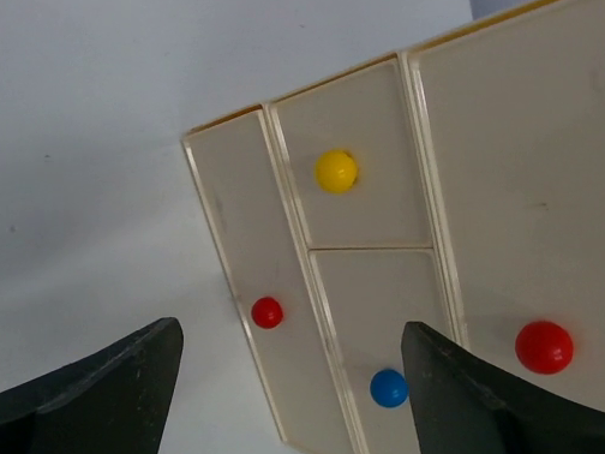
Which side should I shove the larger red knob at (544, 346) from, right or left, so it slides out of the frame across the more distant side edge?
A) right
B) left
Answer: A
If the blue knob at (388, 388) is going to bump into the small red knob at (267, 311) by moving sideways, it has to move which way in the picture, right or left?
A) left
B) right
Answer: A
Moving at the same steady speed straight from the camera, which could the gripper reach last, the larger red knob at (544, 346) or the small red knob at (267, 311)?
A) the larger red knob
B) the small red knob
Answer: B
Reading the image line by line, starting at the top like a page of text, which of the blue knob at (388, 388) or the small red knob at (267, 311) comes earlier?
A) the blue knob
B) the small red knob
Answer: B
